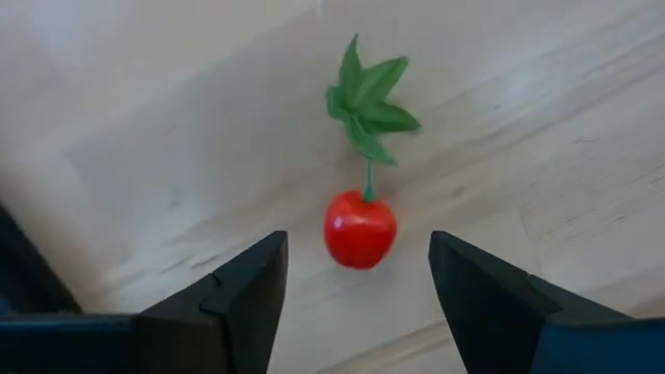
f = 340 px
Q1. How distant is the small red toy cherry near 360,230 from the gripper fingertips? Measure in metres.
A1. 0.006

